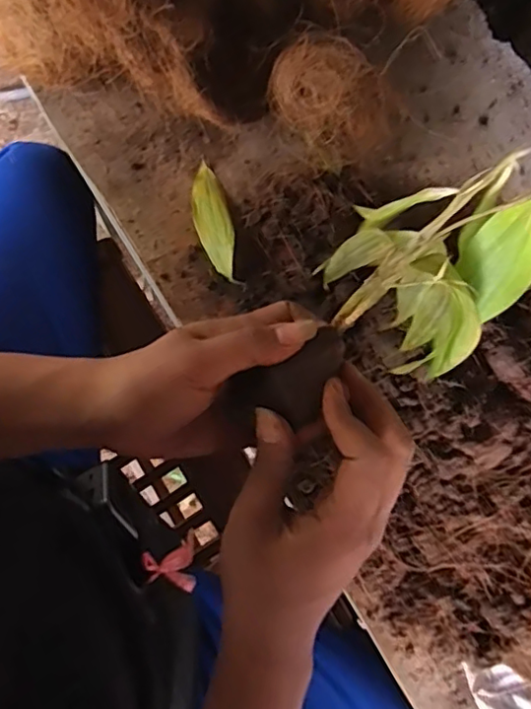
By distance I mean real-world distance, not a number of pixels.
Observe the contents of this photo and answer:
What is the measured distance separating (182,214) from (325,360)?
246 millimetres

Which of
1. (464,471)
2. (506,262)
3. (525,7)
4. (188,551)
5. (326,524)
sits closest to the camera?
(326,524)

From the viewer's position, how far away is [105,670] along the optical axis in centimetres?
38.1

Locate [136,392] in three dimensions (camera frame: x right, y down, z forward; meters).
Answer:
(-0.067, 0.019, 0.301)

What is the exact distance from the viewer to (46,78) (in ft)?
1.527

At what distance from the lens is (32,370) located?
321mm

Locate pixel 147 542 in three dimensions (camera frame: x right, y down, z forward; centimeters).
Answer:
(-9.4, 14.5, 47.3)

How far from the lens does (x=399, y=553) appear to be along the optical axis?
0.482 metres

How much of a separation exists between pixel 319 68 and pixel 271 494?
316 millimetres

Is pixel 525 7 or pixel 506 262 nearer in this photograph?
pixel 506 262

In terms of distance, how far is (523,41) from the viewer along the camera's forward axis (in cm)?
95.3

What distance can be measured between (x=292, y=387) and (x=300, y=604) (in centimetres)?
10.6

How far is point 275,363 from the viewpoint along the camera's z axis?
30.8 centimetres

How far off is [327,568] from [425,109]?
413 millimetres

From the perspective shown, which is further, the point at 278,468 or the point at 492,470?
the point at 492,470

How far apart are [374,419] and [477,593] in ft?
0.758

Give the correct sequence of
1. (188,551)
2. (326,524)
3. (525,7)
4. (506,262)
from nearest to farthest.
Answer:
(326,524)
(506,262)
(188,551)
(525,7)

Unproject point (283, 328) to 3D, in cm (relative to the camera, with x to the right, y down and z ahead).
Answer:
(0.9, -1.4, 30.8)

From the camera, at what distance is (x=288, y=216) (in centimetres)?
48.7

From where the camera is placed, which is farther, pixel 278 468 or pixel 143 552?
pixel 143 552

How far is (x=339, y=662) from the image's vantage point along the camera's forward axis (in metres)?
0.552

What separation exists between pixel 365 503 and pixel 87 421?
0.148 metres

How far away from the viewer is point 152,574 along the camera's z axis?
46.3 cm
